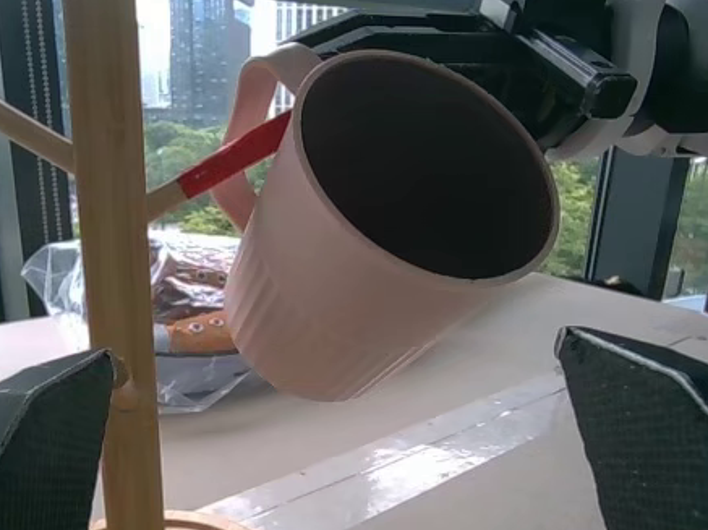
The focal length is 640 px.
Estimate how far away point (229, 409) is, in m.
0.448
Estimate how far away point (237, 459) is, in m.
0.388
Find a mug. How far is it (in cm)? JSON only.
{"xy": [379, 266], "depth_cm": 14.2}
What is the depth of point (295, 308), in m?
0.170
